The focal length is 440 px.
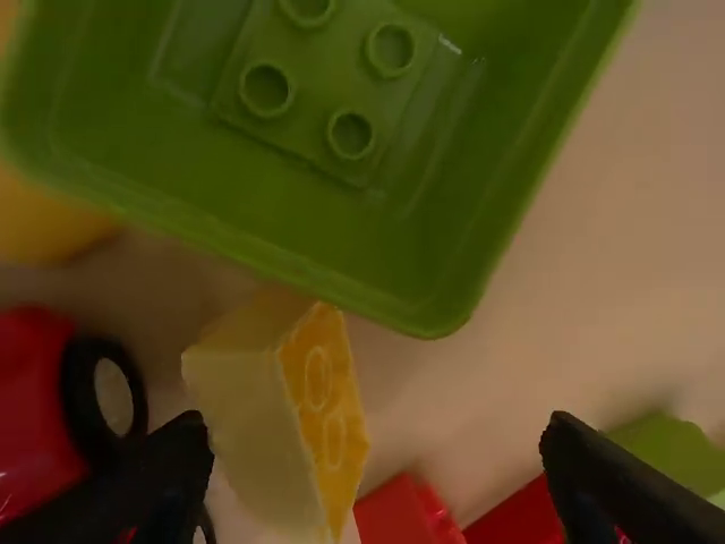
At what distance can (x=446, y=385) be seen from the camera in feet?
0.42

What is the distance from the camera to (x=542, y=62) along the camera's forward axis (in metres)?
0.07

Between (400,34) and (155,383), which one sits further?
(155,383)

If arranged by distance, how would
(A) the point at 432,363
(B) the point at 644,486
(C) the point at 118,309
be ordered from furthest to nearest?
1. (A) the point at 432,363
2. (C) the point at 118,309
3. (B) the point at 644,486

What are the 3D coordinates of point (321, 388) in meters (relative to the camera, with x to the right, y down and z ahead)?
(-0.010, 0.021, 0.084)

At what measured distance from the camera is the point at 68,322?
0.09 m

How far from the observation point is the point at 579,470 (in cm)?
7.9

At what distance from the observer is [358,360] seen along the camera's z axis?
12.0 cm

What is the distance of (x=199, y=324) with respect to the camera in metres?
0.11

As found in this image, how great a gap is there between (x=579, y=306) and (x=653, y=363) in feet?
0.13

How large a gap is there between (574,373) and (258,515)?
0.10 meters

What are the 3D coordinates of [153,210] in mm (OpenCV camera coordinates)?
(-28, -9, 57)

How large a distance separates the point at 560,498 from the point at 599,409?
2.76 inches

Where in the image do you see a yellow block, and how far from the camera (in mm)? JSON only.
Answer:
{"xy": [330, 396], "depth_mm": 88}

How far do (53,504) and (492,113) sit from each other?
8.8cm

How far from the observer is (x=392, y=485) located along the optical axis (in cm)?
13.2

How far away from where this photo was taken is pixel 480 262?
0.07 metres

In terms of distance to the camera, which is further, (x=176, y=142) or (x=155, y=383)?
(x=155, y=383)
